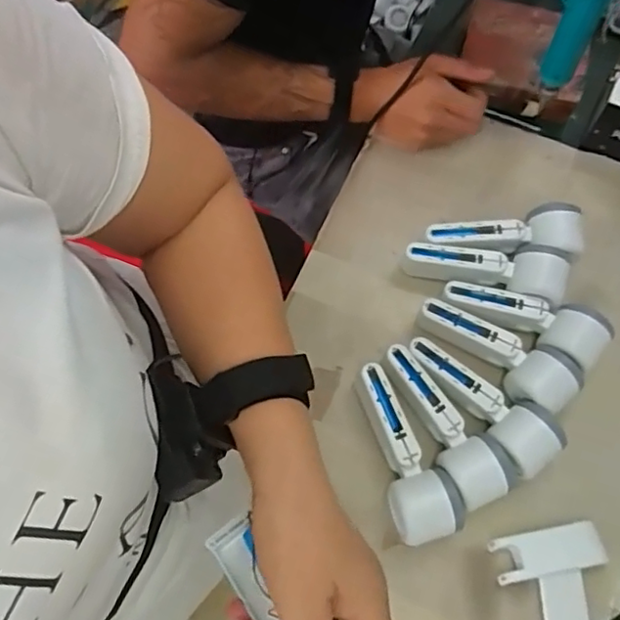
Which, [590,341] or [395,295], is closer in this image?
[590,341]

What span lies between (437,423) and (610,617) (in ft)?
0.74

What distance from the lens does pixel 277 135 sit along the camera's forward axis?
0.83m

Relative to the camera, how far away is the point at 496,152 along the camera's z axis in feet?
2.34

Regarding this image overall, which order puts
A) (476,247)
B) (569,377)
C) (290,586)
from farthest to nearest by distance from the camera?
(476,247)
(569,377)
(290,586)

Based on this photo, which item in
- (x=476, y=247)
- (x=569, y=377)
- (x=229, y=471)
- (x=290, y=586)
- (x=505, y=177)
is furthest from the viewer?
(x=505, y=177)

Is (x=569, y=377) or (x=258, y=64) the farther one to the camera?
(x=258, y=64)

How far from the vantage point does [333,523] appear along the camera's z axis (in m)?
0.30

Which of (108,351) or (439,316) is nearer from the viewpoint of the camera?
(108,351)

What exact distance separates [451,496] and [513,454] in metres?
0.07

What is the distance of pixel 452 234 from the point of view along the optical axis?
0.64m

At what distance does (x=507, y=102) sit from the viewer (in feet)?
2.35

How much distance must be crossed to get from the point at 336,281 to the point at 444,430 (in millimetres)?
203

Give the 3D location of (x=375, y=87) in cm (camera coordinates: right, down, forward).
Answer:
(7.2, -24.6, 66.1)

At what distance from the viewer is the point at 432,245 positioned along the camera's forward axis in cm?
63.0

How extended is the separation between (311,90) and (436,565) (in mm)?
507

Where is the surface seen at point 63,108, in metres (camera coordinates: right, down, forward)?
(-0.097, -0.079, 0.234)

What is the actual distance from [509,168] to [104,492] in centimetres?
61.8

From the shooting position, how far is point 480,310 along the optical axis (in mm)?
610

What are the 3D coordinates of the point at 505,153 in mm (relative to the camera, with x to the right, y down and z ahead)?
(232, -186, 711)

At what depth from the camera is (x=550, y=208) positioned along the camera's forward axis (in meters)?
0.63

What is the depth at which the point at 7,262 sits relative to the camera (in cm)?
20.8

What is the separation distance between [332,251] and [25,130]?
0.47 m
